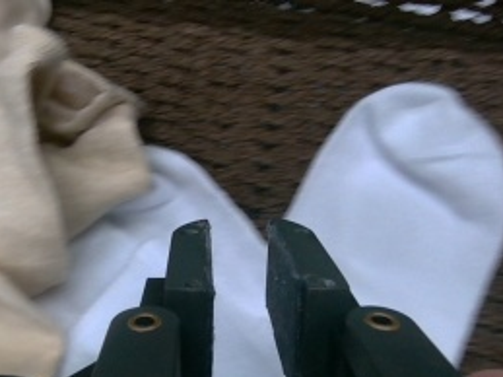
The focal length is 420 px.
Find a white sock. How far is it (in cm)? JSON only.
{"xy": [404, 201], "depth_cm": 18.4}
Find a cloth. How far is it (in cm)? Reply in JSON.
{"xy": [412, 166], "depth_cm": 18.8}
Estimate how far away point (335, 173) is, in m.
0.193
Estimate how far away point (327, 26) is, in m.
0.217
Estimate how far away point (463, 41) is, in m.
0.203
